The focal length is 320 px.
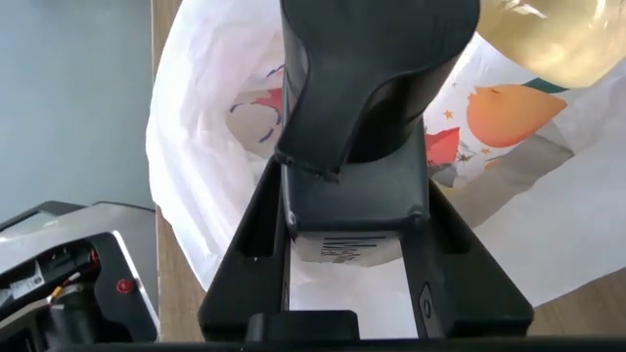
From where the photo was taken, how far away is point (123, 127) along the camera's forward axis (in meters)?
1.054

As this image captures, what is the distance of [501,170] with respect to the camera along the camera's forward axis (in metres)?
0.201

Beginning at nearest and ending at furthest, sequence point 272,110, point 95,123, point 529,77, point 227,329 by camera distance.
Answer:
point 227,329 → point 529,77 → point 272,110 → point 95,123

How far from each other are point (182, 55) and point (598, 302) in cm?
29.7

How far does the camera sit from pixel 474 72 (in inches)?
5.83

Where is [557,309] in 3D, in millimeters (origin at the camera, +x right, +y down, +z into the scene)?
(161, 90, 205)

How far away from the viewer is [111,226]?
695 millimetres

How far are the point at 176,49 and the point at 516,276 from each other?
19.3 cm

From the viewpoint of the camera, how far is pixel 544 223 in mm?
158

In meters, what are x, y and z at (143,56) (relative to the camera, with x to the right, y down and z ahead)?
(-0.630, -0.436, 1.188)

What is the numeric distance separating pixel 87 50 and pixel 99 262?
90.8cm

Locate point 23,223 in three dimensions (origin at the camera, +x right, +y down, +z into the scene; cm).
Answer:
(-63.5, 11.4, 69.5)

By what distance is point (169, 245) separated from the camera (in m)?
0.213

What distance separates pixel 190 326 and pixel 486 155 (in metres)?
0.202

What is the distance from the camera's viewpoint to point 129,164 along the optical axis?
0.995 metres

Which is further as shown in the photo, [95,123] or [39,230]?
[95,123]

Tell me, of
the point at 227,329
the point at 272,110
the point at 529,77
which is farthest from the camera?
the point at 272,110

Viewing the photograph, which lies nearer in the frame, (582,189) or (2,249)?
(582,189)

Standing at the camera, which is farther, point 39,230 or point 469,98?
point 39,230

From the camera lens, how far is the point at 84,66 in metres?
1.144

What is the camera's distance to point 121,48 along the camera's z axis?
1.197m

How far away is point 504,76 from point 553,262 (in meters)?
0.085

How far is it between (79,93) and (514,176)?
4.338 ft
